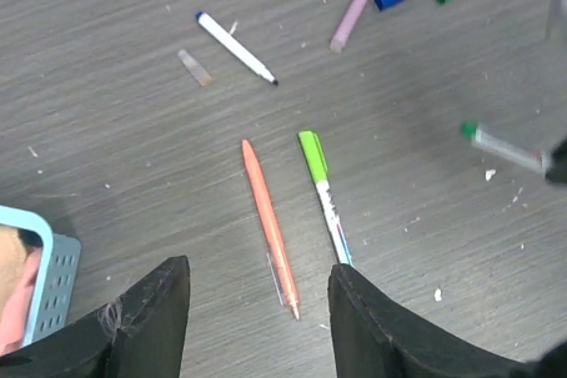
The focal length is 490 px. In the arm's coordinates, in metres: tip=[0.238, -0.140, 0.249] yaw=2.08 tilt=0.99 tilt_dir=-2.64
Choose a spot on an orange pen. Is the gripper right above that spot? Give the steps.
Orange pen: at (274, 235)
Going straight down, the gripper lands at: (254, 263)
Gap right in the picture ≈ 0.015 m
Gap up in the picture ≈ 0.023 m
Picture right, in the arm's axes = (cos(yaw), sin(yaw)) = (cos(2.08), sin(2.08)) = (-0.487, 0.873)
Picture up, in the arm's axes = (-sin(yaw), cos(yaw)) = (-0.873, -0.487)
Move = gap right * picture right + gap up * picture up = 0.015 * (-0.487, 0.873) + 0.023 * (-0.873, -0.487) = (-0.027, 0.002) m
Target = tip + move = (0.238, -0.140) + (-0.027, 0.002) = (0.211, -0.138) m
Distance to move = sqrt((-0.027)^2 + 0.002^2) = 0.027 m
Lined up (within 0.02 m)? 0.027 >= 0.02, so no
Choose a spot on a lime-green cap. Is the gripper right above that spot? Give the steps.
Lime-green cap: at (309, 141)
Going straight down, the gripper lands at: (254, 263)
Gap right in the picture ≈ 0.042 m
Gap up in the picture ≈ 0.096 m
Picture right, in the arm's axes = (cos(yaw), sin(yaw)) = (cos(2.08), sin(2.08)) = (-0.487, 0.873)
Picture up, in the arm's axes = (-sin(yaw), cos(yaw)) = (-0.873, -0.487)
Move = gap right * picture right + gap up * picture up = 0.042 * (-0.487, 0.873) + 0.096 * (-0.873, -0.487) = (-0.104, -0.010) m
Target = tip + move = (0.238, -0.140) + (-0.104, -0.010) = (0.134, -0.150) m
Distance to move = sqrt((-0.104)^2 + (-0.010)^2) = 0.104 m
Lined up (within 0.02 m)? 0.104 >= 0.02, so no
